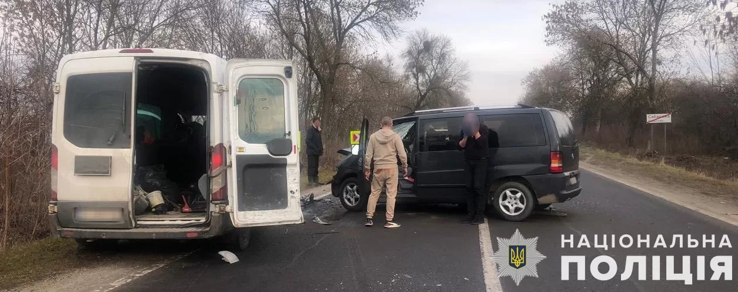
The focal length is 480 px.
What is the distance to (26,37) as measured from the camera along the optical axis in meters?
10.1

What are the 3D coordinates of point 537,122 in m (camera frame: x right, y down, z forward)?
(2.52, -0.36, 7.14)

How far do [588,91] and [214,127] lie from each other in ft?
153

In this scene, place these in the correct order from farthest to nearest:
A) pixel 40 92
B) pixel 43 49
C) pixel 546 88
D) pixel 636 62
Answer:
pixel 546 88 → pixel 636 62 → pixel 43 49 → pixel 40 92

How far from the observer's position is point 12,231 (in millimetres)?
5934

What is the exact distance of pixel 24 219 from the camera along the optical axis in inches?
242

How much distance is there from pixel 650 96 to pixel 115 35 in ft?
94.1

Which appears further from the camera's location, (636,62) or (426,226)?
(636,62)

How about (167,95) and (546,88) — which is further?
(546,88)

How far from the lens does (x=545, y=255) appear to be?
211 inches

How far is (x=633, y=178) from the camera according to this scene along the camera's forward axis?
616 inches

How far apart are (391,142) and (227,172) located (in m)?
2.72

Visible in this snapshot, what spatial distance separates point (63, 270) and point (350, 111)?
69.4ft

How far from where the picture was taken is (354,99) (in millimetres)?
25688

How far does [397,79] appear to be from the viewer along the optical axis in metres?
43.1

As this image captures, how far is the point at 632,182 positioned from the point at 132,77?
13.5 m

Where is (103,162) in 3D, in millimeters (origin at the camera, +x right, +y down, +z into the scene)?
(-2759, 174, 4953)

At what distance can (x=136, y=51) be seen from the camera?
5.06 m

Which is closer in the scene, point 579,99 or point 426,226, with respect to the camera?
point 426,226

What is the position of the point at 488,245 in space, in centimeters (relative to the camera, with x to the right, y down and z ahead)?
(147, 122, 589)

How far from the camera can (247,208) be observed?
5086mm

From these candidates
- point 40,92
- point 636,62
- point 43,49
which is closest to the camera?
point 40,92

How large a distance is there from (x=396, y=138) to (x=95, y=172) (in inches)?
152
